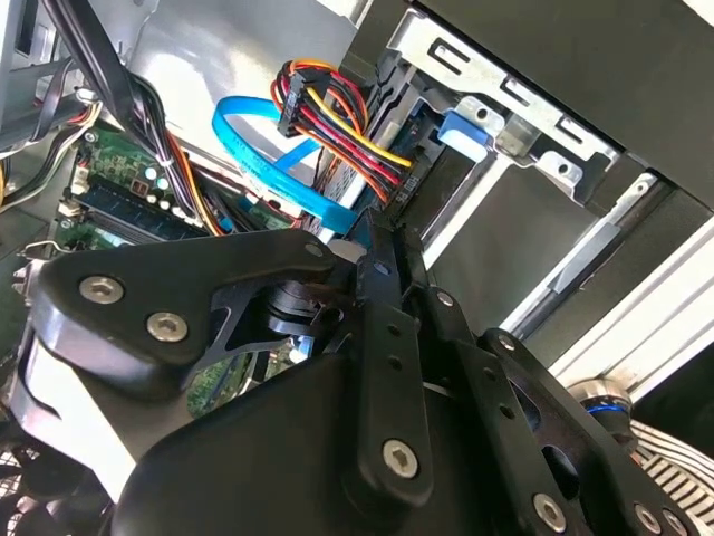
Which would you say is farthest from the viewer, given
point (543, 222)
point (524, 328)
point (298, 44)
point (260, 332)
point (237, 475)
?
point (298, 44)

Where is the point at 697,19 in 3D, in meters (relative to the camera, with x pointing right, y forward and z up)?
(0.092, 0.117, 0.065)

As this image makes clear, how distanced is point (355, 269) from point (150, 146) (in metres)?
0.170

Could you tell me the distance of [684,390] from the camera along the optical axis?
65.5 centimetres

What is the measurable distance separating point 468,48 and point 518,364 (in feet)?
0.288

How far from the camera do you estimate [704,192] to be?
0.141m

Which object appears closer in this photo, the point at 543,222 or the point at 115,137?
the point at 543,222

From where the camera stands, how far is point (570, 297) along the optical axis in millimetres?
163

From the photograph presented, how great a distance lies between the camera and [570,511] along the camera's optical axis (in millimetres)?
70

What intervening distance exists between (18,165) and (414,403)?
345 millimetres

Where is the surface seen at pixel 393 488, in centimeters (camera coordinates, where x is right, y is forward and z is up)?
(0.5, 6.1, -3.1)

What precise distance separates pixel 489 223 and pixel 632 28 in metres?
0.155

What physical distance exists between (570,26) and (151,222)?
270mm

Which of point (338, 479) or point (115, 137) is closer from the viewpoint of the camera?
point (338, 479)

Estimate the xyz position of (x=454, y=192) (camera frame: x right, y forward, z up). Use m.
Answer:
(0.037, 0.164, 0.027)

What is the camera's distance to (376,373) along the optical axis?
80mm

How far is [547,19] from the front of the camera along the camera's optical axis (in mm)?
117

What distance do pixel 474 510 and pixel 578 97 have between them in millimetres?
114

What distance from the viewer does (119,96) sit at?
0.621 ft

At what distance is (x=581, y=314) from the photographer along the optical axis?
0.545 feet

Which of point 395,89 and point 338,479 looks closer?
point 338,479

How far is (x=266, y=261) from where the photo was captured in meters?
0.102

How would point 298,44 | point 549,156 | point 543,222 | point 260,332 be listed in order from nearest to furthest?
point 260,332
point 549,156
point 543,222
point 298,44
